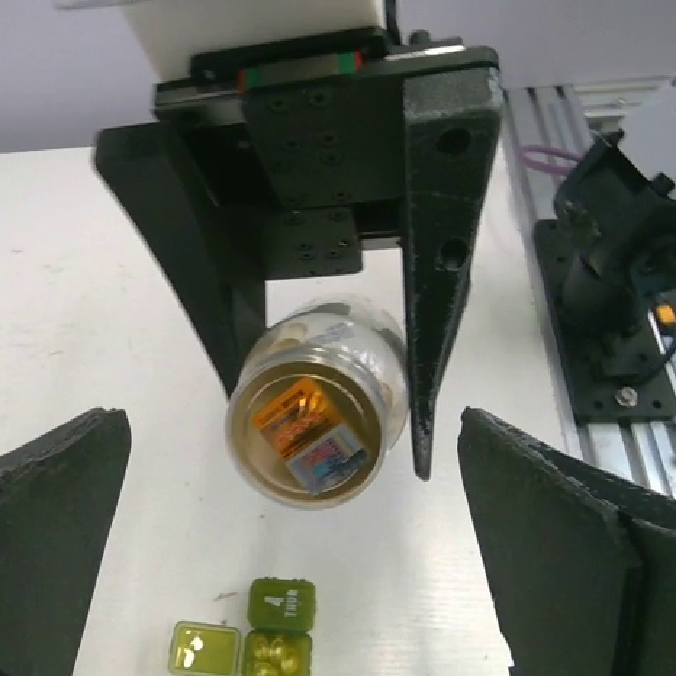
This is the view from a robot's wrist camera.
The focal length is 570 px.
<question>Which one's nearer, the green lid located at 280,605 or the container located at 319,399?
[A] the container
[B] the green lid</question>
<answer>[A]</answer>
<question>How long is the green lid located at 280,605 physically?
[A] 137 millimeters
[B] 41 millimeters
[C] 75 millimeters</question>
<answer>[B]</answer>
